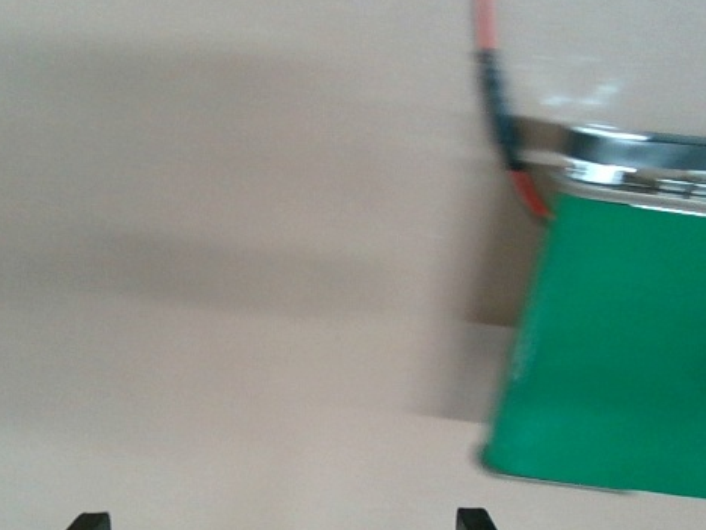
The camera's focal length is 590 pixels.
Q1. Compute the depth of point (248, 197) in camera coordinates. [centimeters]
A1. 31.7 cm

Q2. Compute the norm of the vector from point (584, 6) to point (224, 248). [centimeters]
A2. 21.5 cm

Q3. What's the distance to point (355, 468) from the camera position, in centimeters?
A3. 39.2 cm

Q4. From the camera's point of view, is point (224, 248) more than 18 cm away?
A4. yes

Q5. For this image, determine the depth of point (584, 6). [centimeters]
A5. 27.8 cm

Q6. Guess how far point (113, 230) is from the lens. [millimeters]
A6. 325 mm

